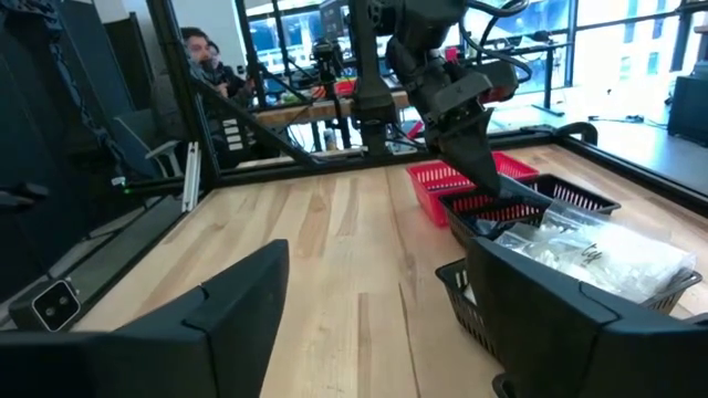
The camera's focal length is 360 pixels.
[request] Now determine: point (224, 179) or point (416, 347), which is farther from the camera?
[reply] That's point (224, 179).
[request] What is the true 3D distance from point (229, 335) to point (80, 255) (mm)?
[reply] Roughly 3080 millimeters in a straight line.
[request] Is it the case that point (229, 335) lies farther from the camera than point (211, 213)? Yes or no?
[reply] no
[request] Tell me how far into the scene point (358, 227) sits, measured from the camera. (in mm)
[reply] Maybe 524 millimeters.
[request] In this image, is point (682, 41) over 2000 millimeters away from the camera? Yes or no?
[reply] yes
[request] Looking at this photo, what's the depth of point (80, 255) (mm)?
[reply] Depth: 2482 millimeters.
